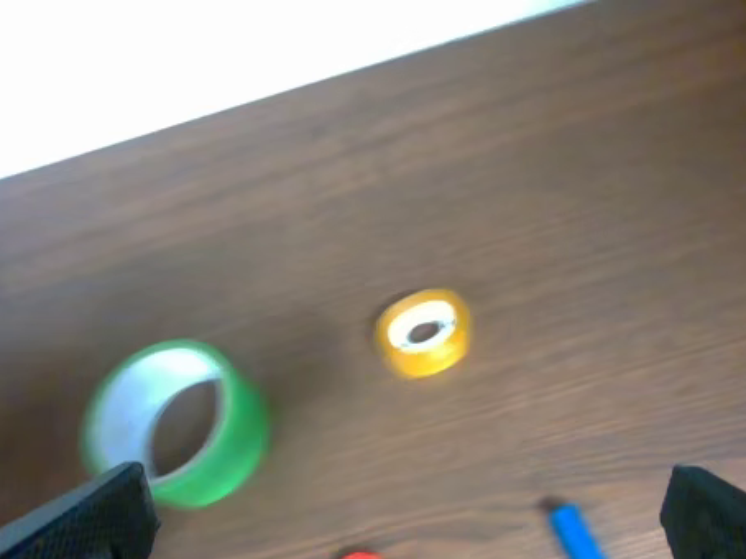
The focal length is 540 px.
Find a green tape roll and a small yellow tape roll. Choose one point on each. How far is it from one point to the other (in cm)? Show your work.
Green tape roll: at (178, 364), depth: about 33.8 cm
Small yellow tape roll: at (426, 323), depth: about 36.0 cm
Difference in the image plane: about 16.0 cm
Depth difference = 36.0 - 33.8 = 2.2 cm
Total distance = sqrt(difference in the image plane^2 + depth difference^2) = sqrt(16.0^2 + 2.2^2) = 16.2 cm
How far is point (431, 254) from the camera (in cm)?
39.0
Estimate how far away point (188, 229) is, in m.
0.44
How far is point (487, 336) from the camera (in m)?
0.35
